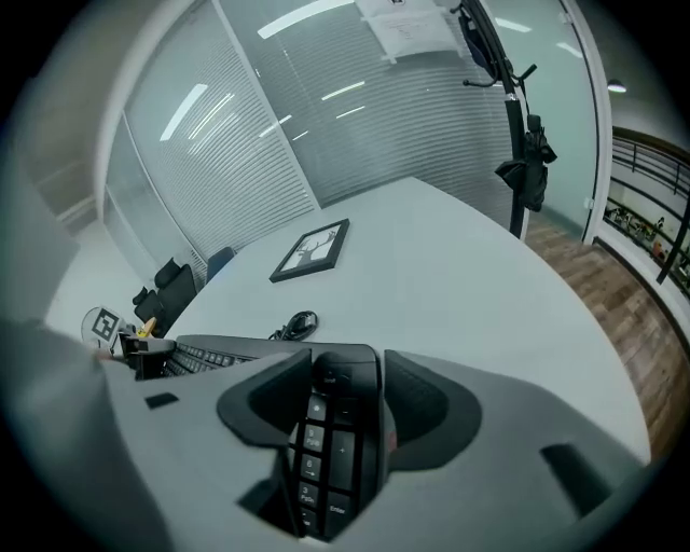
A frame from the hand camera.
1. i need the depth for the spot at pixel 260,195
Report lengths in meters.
That's 0.741 meters.
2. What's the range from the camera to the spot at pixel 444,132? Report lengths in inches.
Approximately 18.8 inches.
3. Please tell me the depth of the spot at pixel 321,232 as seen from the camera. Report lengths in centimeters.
Somewhere near 42.5 centimeters.
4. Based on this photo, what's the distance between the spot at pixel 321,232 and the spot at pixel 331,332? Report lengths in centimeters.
31.2 centimeters or so.
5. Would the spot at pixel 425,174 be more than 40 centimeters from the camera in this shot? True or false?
True.
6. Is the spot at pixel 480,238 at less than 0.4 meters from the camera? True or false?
True.
